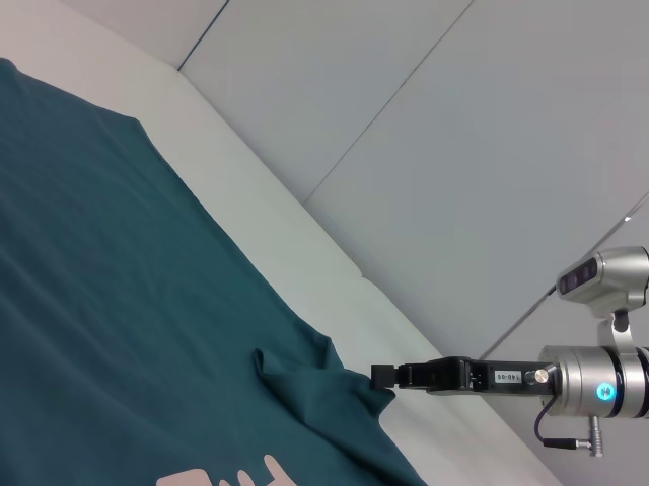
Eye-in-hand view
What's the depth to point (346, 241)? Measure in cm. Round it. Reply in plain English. The distance between the lens and point (346, 241) is 98cm.
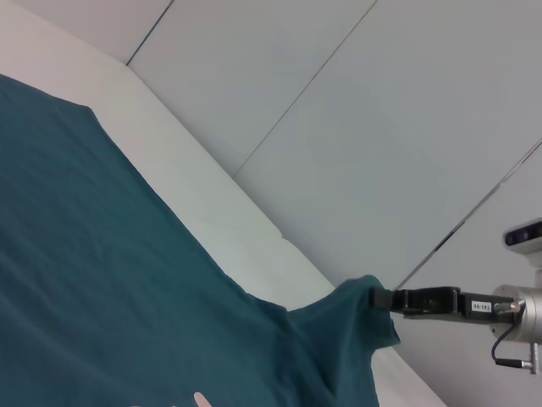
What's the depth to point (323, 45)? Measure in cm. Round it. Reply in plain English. The distance between the lens and point (323, 45) is 96cm.
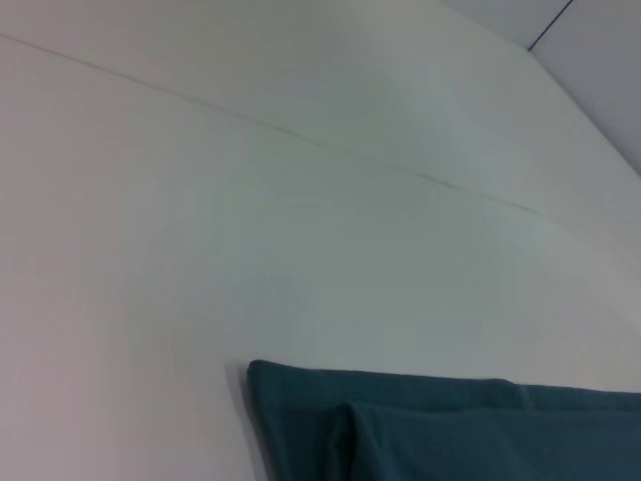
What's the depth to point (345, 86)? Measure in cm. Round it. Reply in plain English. The distance between the lens and point (345, 86) is 58cm.
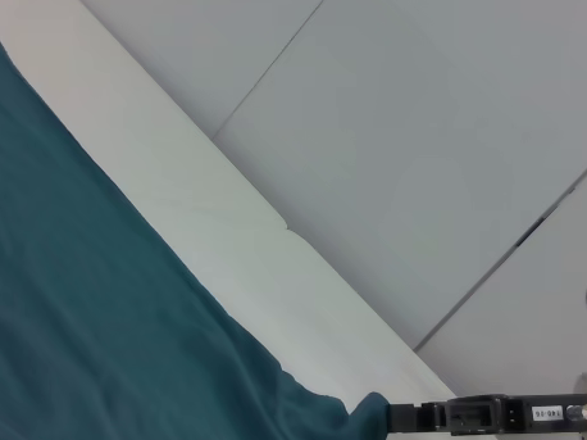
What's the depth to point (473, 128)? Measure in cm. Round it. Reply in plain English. The distance between the lens and point (473, 128) is 88cm.
